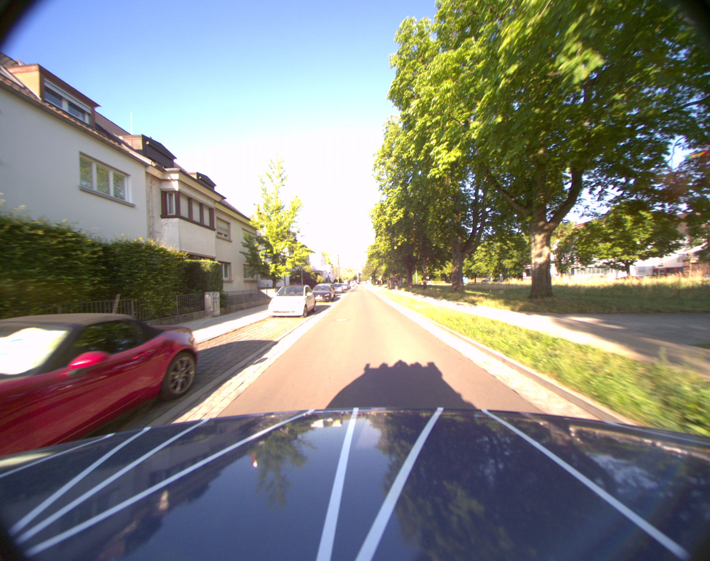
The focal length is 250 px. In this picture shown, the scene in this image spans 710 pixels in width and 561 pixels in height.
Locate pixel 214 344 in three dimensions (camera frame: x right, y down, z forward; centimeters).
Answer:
(-402, 174, 707)

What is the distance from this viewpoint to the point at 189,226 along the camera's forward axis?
13136 millimetres

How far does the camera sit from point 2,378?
2.04 m

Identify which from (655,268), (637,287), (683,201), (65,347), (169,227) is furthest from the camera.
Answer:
(655,268)

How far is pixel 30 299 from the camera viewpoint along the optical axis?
5.23 meters

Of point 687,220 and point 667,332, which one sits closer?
point 667,332

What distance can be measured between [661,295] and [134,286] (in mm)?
20049

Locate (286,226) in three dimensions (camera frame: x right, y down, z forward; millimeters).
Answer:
(-5947, -4795, 21064)

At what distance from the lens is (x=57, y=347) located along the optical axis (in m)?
2.31

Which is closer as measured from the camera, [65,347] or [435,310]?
[65,347]

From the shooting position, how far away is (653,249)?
2714 cm

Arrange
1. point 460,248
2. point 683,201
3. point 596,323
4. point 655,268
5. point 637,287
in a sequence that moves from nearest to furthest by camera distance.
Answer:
point 596,323 → point 683,201 → point 637,287 → point 460,248 → point 655,268

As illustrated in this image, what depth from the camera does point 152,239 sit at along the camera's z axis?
11824mm

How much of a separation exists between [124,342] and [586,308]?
42.8ft

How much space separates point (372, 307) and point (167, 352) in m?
13.2

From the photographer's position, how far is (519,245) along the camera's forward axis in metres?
19.1

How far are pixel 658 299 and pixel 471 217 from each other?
16601mm

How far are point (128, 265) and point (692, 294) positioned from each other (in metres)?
21.4

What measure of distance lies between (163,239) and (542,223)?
59.1ft

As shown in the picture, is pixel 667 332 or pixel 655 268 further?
pixel 655 268

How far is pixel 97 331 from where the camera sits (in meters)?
2.80

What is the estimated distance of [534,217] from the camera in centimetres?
1101

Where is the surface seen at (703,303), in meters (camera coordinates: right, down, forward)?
(13.37, 0.77, 9.60)
